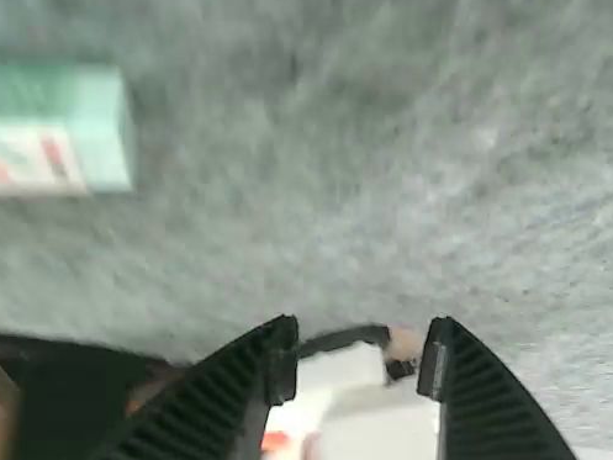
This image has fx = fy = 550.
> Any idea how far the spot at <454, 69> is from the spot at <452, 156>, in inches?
approximately 1.0 in
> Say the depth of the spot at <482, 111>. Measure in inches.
approximately 4.8 in
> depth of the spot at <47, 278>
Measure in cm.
approximately 15.3 cm
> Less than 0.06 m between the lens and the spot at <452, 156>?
nope
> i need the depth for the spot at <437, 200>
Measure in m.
approximately 0.146 m
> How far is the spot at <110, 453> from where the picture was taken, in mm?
approximately 86 mm
